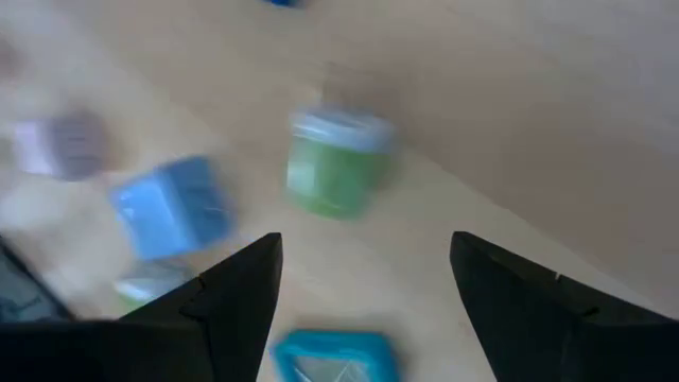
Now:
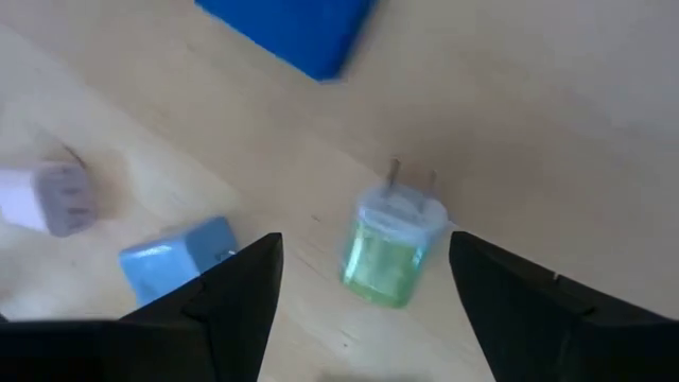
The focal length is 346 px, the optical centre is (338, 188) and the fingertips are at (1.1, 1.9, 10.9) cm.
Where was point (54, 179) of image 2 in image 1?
[62, 129]
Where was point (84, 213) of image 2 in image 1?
[89, 160]
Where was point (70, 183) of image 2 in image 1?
[77, 133]
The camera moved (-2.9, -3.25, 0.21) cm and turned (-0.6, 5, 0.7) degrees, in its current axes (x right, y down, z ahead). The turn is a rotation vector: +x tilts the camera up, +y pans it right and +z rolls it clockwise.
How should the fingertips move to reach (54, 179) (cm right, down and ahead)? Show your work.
Match in image 1: (62, 129)
Lens distortion: small
With the camera's turn undone = (62, 129) rotated by (0.6, -5, -0.7) degrees = (7, 124)
Parallax in y = 124 - 179 = -55 px
Pixels from centre = 124 - 188 = -64 px
Depth = (focal length × move down - pixels from centre × move ahead) / parallax = (346 × (-3.25) - (-64) × 0.21) / (-55) = (-1124.5 - (-13.44)) / (-55) = -1111.06 / (-55) = 20.2 cm
Right of the camera ≈ -16.8 cm
Down from the camera ≈ -0.5 cm
From the fingertips = (right, down, depth) - fingertips = (-16.8, -0.5, 20.2) - (1.1, 1.9, 10.9) = (-17.9, -2.4, 9.3) cm
Is that point where the fingertips would close? no
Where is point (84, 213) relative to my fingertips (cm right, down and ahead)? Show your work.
Match in image 1: (89, 160)
Lens distortion: small
With the camera's turn undone = (89, 160) rotated by (0.6, -5, -0.7) degrees = (39, 158)
Parallax in y = 158 - 213 = -55 px
Pixels from centre = 158 - 188 = -30 px
Depth = (focal length × move down - pixels from centre × move ahead) / parallax = (346 × (-3.25) - (-30) × 0.21) / (-55) = (-1124.5 - (-6.3)) / (-55) = -1118.2 / (-55) = 20.3 cm
Right of the camera ≈ -15.1 cm
Down from the camera ≈ 1.5 cm
From the fingertips = (right, down, depth) - fingertips = (-15.1, 1.5, 20.3) - (1.1, 1.9, 10.9) = (-16.2, -0.4, 9.4) cm
Is that point where the fingertips would close? no
